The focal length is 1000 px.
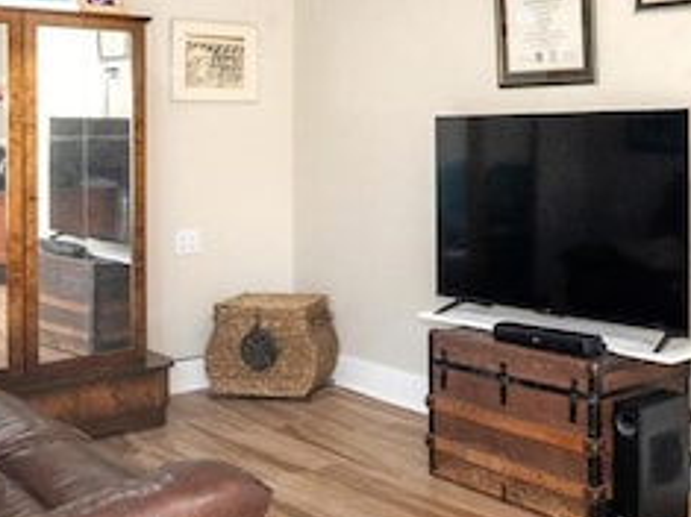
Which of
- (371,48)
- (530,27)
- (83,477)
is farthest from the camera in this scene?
(371,48)

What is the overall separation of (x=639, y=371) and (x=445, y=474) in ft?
3.05

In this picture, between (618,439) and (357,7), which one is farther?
(357,7)

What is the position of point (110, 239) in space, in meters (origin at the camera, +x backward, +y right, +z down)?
(-4.78, -1.00, -0.10)

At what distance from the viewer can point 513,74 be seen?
4.14 metres

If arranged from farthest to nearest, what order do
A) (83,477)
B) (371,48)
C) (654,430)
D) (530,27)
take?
(371,48), (530,27), (654,430), (83,477)

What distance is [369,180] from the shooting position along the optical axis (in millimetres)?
5070

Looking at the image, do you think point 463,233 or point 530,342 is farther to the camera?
point 463,233

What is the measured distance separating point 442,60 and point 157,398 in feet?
6.50

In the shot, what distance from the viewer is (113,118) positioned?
15.5 feet

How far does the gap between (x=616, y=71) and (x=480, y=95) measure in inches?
30.9

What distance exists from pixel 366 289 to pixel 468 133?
1.36 meters

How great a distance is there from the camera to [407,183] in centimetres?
482

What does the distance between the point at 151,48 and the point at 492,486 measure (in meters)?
2.82

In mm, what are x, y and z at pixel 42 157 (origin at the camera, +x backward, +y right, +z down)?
(-4547, -1226, -444)

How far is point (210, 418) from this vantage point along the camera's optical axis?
4.95 m

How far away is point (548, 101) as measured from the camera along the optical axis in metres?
4.01

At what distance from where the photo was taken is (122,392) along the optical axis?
15.6 feet

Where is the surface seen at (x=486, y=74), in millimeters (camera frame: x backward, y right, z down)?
(-4294, 615, -803)

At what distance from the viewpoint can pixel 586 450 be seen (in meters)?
3.26

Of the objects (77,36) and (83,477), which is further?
(77,36)

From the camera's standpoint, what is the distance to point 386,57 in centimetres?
486

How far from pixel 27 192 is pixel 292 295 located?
1.47 meters
